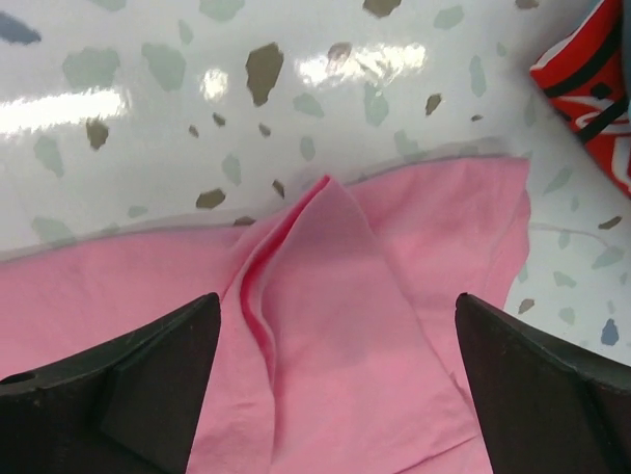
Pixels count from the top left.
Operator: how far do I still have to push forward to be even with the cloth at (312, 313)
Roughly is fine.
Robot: 3cm
